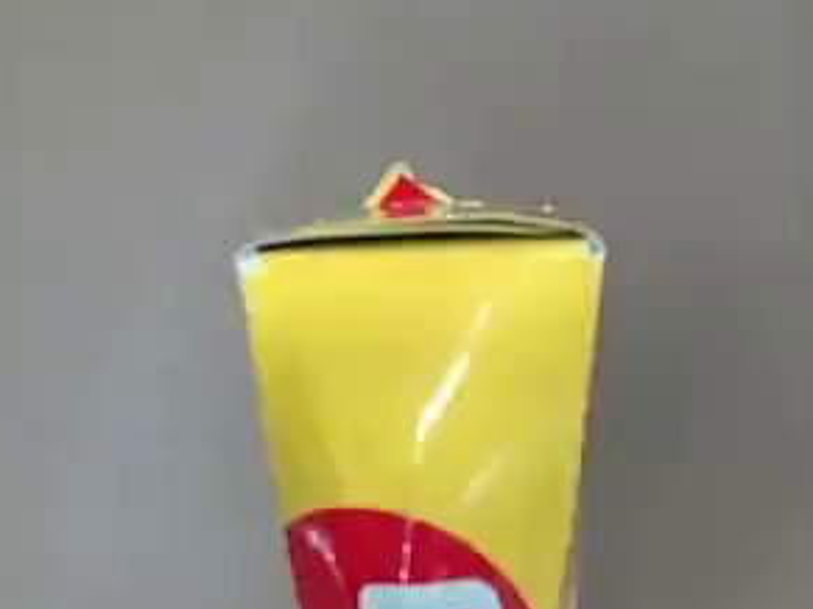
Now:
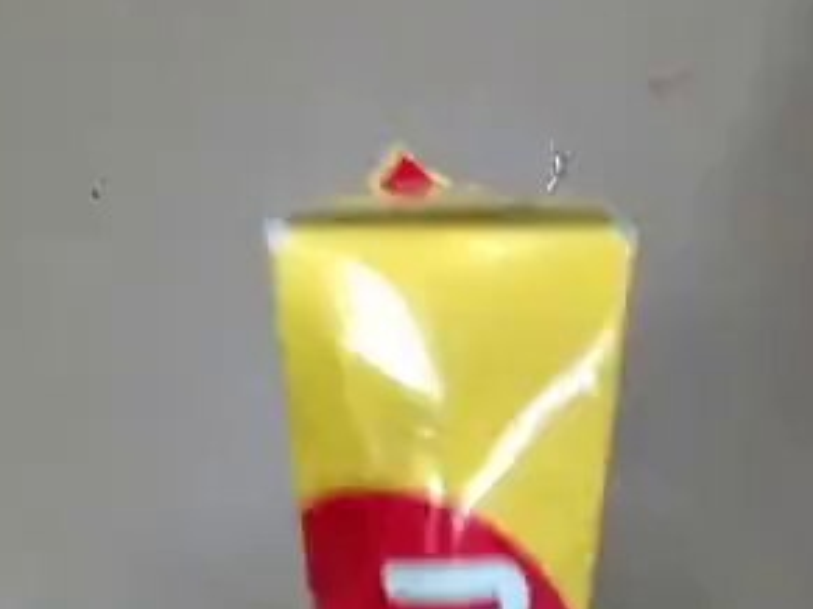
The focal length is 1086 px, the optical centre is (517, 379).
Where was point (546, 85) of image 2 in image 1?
hidden
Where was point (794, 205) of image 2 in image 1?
[606, 521]
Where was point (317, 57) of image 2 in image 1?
[213, 326]
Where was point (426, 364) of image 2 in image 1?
moved
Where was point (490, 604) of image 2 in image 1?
moved
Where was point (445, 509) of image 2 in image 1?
moved
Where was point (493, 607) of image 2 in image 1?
moved
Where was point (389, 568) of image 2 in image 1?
moved
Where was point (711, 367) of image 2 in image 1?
out of view
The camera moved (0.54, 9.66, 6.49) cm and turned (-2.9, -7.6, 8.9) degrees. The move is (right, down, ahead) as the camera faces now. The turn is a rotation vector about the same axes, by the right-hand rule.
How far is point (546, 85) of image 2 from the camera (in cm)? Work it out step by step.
Match in image 1: hidden, so can't triangulate
Depth by eye ~ 42.0 cm
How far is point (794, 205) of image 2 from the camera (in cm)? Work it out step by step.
Match in image 1: (606, 521)
Lens distortion: small
Corrected for the turn = (606, 521) rotated by (2.9, 7.6, -8.9) degrees = (769, 441)
Disparity in y = 441 - 205 = 236 px
Pixels from centre = 441 - 379 = 62 px
Depth = (focal length * move down - pixels from centre * move ahead) / disparity = (1086 * 9.66 - 62 * 6.49) / 236 = (10490.76 - 402.38) / 236 = 10088.38 / 236 = 42.7 cm
